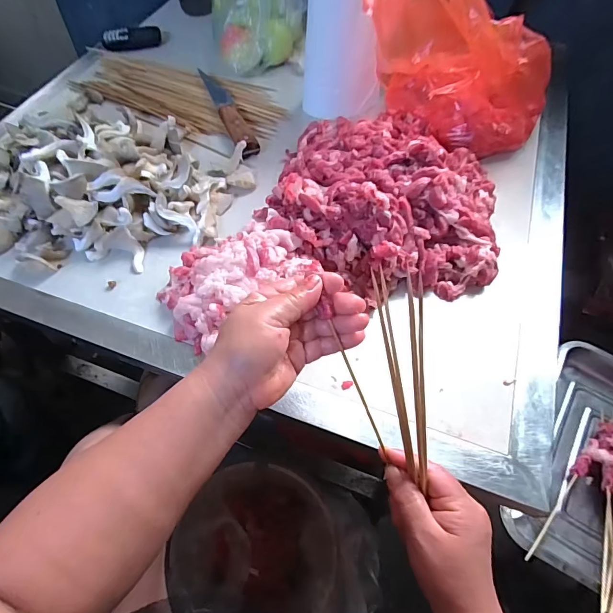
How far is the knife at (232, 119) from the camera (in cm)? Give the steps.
Edges: (198, 68), (252, 156)
Real size across the line of sight ≈ 16.4 cm
Size in the image = √((252 − 198)² + (156 − 68)²) = 103 px
Focal length ≈ 380 px
Depth = focal length × real size / size in the image = 380 × 16.4 / 103 = 60.5 cm
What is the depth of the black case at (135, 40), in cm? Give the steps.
Edges: (100, 41), (162, 37)
Real size across the line of sight ≈ 11.8 cm
Size in the image = √((162 − 100)² + (41 − 37)²) = 62 px
Depth = focal length × real size / size in the image = 380 × 11.8 / 62 = 72.3 cm
